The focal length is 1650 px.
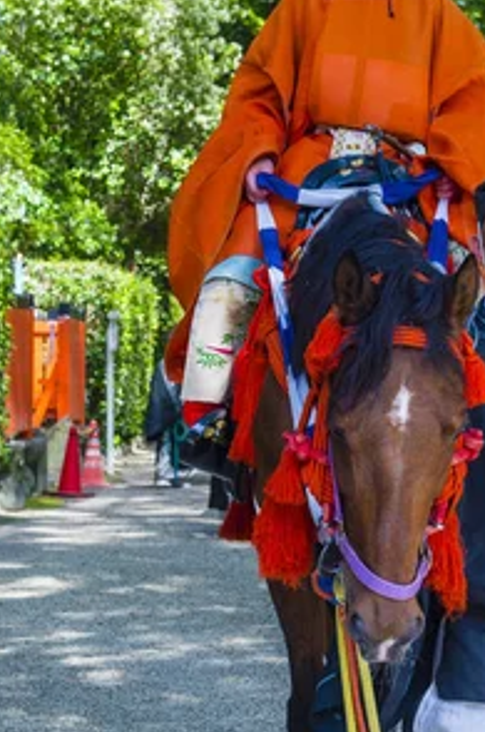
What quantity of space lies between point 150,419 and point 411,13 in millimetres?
3953

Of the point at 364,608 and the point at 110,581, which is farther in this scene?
the point at 110,581

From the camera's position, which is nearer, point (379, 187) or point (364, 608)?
point (364, 608)

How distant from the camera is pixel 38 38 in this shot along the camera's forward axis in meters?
23.4

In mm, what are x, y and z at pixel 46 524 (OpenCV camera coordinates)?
(-1580, 1273, 13419)

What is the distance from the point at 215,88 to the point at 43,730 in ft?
61.7

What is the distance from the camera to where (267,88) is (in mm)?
4944

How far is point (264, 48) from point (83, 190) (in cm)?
1961

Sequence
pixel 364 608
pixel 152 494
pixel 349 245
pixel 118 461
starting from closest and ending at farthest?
pixel 364 608 < pixel 349 245 < pixel 152 494 < pixel 118 461

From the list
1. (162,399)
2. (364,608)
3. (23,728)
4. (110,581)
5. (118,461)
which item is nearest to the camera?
(364,608)

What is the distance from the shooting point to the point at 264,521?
3719mm

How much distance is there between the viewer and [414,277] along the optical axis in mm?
3384

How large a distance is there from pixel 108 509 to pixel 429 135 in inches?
412

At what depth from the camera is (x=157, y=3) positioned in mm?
23593

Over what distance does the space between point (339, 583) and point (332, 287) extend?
64 centimetres

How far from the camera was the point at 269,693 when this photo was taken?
6.97m

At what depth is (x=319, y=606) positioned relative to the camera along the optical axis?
4.21m

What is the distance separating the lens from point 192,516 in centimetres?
1394

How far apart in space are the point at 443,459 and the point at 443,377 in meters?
0.16

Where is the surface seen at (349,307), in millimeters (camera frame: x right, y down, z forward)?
(217, -119, 3344)

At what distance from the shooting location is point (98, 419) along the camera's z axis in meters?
20.4

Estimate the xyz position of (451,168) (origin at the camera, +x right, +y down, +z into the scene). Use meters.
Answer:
(0.58, -0.55, 4.52)
